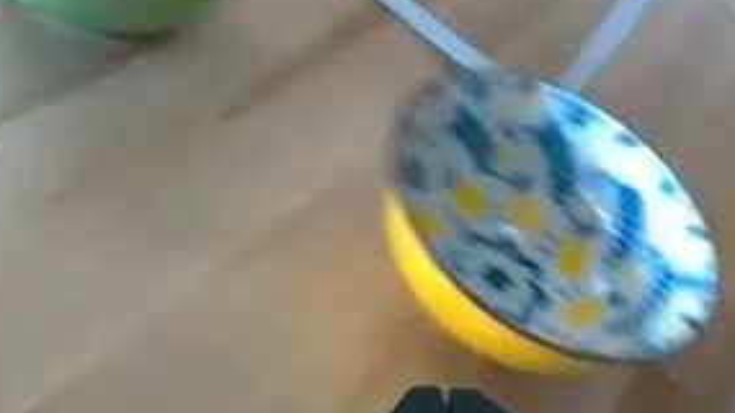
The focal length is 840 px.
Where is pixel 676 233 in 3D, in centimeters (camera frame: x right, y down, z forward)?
(11.1, 1.0, 29.9)

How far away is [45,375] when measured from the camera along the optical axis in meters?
0.237

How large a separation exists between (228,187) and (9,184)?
73mm

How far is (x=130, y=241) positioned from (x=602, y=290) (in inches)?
6.70

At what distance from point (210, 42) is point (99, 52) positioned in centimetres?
4.7

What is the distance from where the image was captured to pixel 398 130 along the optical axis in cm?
27.2

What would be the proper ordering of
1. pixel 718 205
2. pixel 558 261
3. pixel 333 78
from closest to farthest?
1. pixel 558 261
2. pixel 333 78
3. pixel 718 205

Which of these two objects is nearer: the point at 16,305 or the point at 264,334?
the point at 16,305

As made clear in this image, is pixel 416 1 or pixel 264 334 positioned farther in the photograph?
pixel 416 1

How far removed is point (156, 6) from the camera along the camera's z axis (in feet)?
0.964

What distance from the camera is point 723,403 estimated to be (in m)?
0.321

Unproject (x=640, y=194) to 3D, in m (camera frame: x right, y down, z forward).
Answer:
(0.103, -0.004, 0.314)

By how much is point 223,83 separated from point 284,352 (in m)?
0.122

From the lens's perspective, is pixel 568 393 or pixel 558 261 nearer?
pixel 568 393

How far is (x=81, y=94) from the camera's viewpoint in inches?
12.21

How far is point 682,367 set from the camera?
326mm

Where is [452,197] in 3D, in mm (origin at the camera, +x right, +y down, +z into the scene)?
(32, -3, 317)

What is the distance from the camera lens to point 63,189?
28.0 cm

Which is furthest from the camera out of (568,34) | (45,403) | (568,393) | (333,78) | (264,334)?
(568,34)

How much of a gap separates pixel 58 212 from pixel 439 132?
133mm

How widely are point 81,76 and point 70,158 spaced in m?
0.042

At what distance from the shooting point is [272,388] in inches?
10.19

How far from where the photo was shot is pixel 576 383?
0.992 feet
